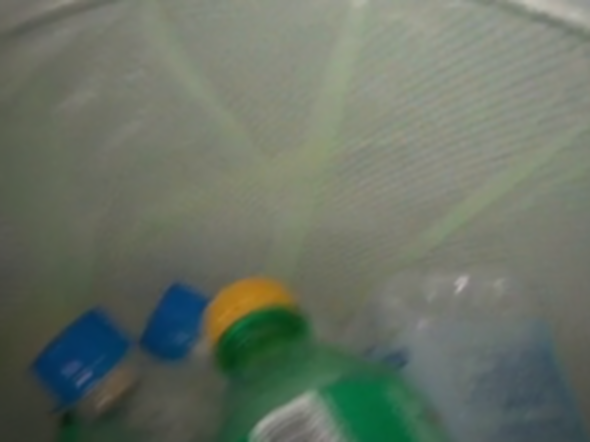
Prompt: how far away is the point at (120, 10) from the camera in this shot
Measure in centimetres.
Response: About 19.2 cm from the camera.

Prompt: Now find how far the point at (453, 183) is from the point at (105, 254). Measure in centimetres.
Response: Somewhere around 11.5 cm.

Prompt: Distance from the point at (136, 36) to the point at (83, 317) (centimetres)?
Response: The distance is about 9.2 cm.

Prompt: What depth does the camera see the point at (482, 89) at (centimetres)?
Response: Approximately 21.7 cm.

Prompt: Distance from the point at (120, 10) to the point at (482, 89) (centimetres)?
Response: Roughly 10.0 cm.

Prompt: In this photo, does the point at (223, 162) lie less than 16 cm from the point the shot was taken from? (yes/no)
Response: No.

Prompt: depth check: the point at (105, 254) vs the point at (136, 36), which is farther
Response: The point at (105, 254), it's more distant.

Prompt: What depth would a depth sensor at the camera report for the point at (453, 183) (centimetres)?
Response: Its depth is about 24.6 cm.

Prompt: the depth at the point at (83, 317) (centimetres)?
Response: Estimated at 23.7 cm.

